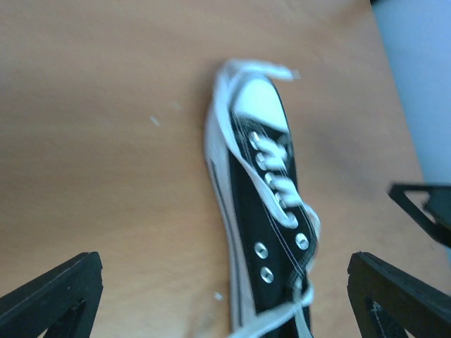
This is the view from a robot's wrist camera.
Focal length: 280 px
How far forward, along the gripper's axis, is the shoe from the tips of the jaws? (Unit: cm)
Around 10.1 cm

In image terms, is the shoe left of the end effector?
Nope

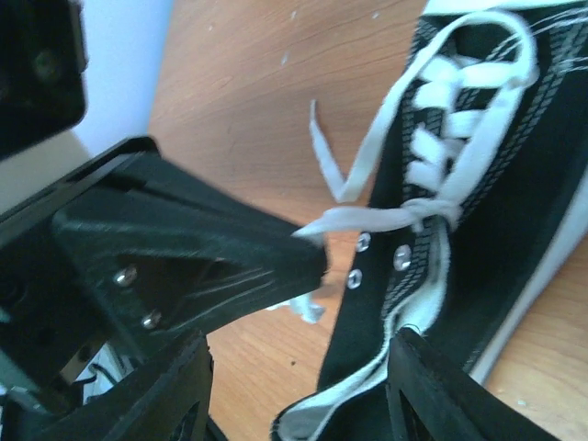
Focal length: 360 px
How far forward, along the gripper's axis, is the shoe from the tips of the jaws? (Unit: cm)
Around 5.4 cm

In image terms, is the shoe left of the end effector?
Nope

